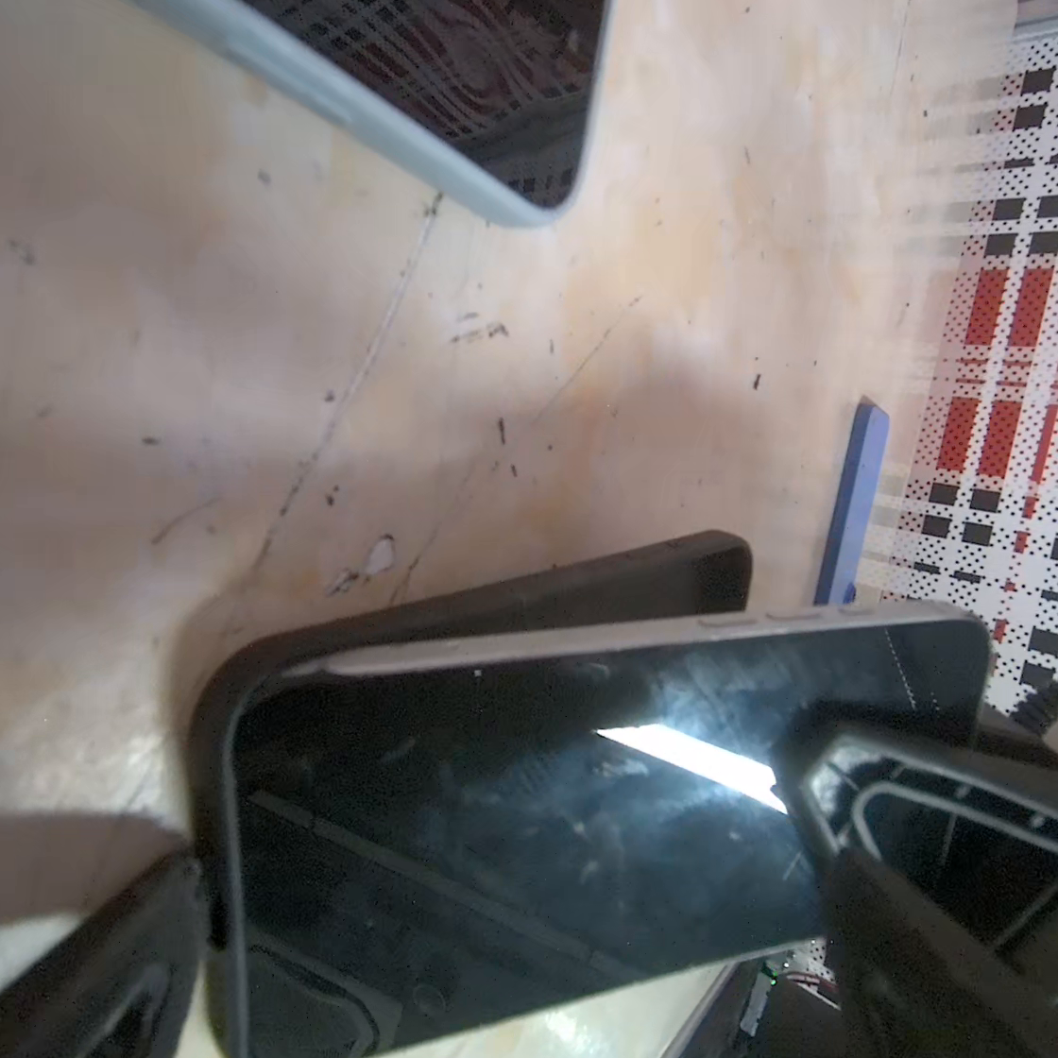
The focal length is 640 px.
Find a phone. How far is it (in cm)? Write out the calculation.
Location: (508, 831)
Opposite edges: (217, 891), (982, 686)
Span in the image = sqrt((982 - 217)^2 + (891 - 686)^2) = 792 px
Physical span ≈ 15.0 cm
Distance from the camera = focal length * physical span / span in the image = 640 * 15.0 / 792 = 12.1 cm
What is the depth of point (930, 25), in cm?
33.5
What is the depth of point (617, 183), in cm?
14.6
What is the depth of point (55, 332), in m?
0.071
